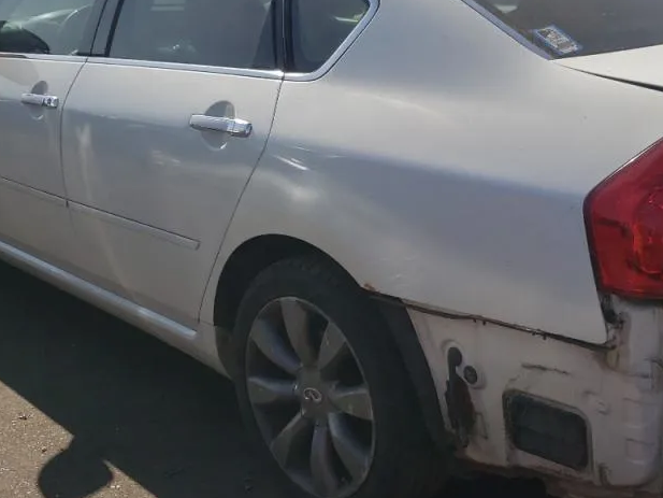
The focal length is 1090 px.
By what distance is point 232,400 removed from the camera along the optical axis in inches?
157

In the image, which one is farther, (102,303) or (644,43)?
(102,303)

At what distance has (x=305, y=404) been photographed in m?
3.09

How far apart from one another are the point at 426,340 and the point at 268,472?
41.0 inches

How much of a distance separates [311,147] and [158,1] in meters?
1.13

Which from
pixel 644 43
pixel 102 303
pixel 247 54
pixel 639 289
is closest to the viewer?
pixel 639 289

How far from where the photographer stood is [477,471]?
110 inches

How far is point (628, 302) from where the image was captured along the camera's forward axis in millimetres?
2214

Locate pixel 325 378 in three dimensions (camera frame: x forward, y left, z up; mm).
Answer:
(2972, 15, -348)

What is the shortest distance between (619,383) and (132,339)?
2719mm

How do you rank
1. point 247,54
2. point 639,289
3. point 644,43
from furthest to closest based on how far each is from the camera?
1. point 247,54
2. point 644,43
3. point 639,289

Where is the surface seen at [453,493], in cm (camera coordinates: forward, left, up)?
(327, -37, -73)

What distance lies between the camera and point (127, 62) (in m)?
3.63

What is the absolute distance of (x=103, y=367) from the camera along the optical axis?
4.30m

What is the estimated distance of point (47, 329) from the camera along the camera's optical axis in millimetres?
4676

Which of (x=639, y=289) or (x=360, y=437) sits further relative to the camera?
(x=360, y=437)

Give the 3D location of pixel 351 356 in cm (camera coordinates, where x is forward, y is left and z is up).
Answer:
(288, -6, -28)

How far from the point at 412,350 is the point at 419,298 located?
168mm

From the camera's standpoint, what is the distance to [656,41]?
2756 mm

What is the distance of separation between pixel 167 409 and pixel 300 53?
150cm

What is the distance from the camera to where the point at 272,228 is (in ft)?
9.66

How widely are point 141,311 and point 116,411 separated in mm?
451

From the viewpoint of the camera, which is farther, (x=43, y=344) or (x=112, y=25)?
(x=43, y=344)
